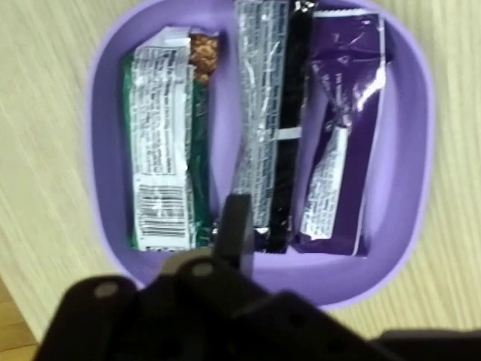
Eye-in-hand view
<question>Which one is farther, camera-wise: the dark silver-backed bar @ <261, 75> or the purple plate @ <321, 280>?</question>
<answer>purple plate</answer>
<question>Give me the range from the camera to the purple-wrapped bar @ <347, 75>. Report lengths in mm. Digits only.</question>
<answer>272</answer>
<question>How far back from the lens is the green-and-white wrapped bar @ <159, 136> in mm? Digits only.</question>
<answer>288</answer>
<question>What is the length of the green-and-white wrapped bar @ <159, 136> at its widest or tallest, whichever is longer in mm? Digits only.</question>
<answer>125</answer>
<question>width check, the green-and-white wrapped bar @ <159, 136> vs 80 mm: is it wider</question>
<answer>nope</answer>
